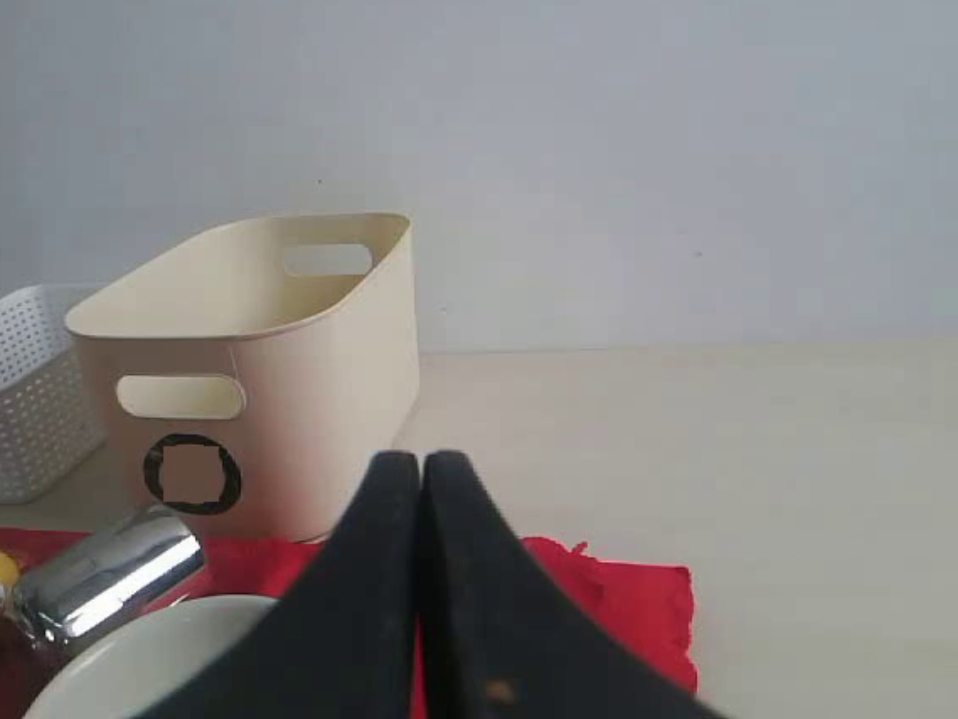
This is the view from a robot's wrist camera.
Input: How far should the end effector advance along its axis to be level with the cloth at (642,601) in inches?
Output: 8.3
Input: If I want the jaws centered on the cloth vertically in the wrist view, how far up or down do I go in inches? Positive means up.
Output: -8.0
Input: Left or right: which way must the jaws travel to line up with the cloth?
Output: right
